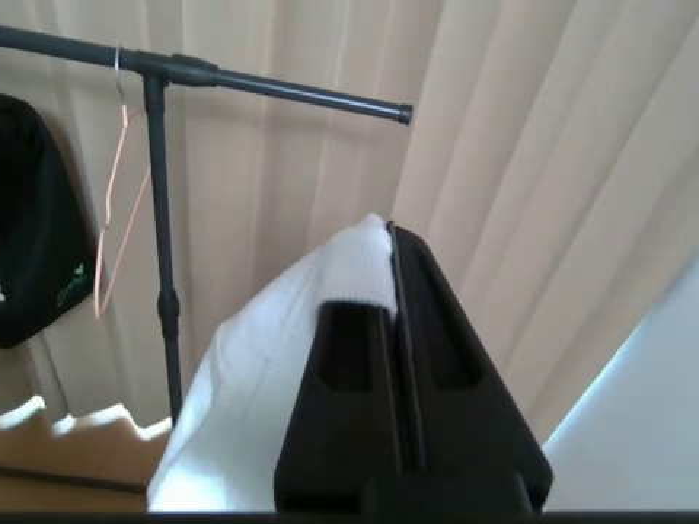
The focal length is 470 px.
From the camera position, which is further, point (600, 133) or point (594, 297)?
point (594, 297)

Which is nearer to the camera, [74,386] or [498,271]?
[498,271]

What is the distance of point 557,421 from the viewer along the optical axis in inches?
52.43

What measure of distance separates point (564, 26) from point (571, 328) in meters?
0.670

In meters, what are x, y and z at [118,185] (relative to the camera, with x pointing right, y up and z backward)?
(-0.466, 0.155, -0.957)

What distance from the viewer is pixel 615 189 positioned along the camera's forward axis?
2.939 feet

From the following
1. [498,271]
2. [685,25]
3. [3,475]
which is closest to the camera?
[685,25]

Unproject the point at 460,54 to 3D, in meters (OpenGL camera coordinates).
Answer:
(0.181, 0.338, -0.773)

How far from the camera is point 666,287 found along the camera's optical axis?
1011mm

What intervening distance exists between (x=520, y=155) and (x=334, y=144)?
34.1cm

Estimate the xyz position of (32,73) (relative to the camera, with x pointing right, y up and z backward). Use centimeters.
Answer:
(-55.0, 32.7, -81.6)

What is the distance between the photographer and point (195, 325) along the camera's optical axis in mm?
1169

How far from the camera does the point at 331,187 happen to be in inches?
37.02

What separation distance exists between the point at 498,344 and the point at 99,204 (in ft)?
3.126

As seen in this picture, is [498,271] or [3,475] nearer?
[498,271]

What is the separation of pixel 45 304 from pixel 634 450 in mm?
1275

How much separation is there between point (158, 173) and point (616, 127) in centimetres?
75.5

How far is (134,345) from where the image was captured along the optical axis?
1223mm

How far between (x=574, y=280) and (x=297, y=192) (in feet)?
2.038

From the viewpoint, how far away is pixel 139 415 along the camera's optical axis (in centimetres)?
139.7

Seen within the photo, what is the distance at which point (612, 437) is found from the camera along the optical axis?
113.1 centimetres

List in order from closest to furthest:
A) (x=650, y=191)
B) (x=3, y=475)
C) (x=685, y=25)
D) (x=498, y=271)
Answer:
1. (x=685, y=25)
2. (x=650, y=191)
3. (x=498, y=271)
4. (x=3, y=475)

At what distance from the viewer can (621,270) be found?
3.301 ft
